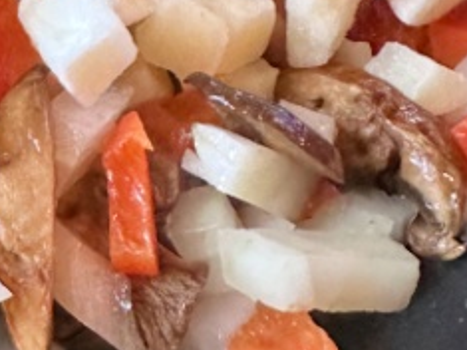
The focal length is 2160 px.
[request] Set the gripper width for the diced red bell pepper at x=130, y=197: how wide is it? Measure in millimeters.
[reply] 6mm
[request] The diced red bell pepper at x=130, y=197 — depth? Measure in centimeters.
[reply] 28.2cm
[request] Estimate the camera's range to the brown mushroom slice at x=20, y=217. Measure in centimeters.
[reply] 27.5cm
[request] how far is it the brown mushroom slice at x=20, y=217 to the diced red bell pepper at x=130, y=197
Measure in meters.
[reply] 0.016m
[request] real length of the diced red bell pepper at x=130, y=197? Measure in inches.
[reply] 0.8in
